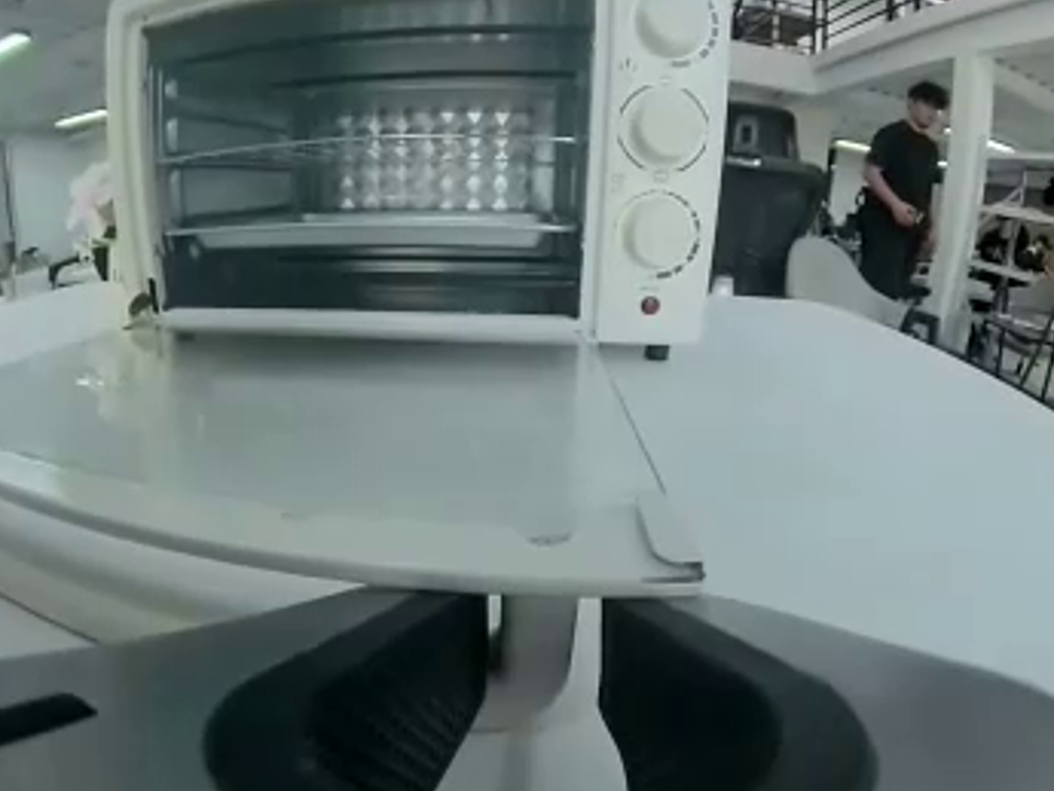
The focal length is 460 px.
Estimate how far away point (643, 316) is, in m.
0.292
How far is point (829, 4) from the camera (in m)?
4.195
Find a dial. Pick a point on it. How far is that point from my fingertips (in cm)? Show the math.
Where the fingertips would meet: pixel (511, 569), depth ≈ 10.7 cm
Dial: pixel (664, 233), depth ≈ 26.9 cm
Ahead = object depth − fingertip depth = 26.9 − 10.7 = 16.2 cm
Right of the fingertips ≈ 8.2 cm
Down from the fingertips ≈ -12.5 cm
Straight-line distance = √(ahead² + right² + down²) = √(16.2² + 8.2² + (-12.5)²) = 22.0 cm
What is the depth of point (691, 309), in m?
0.289
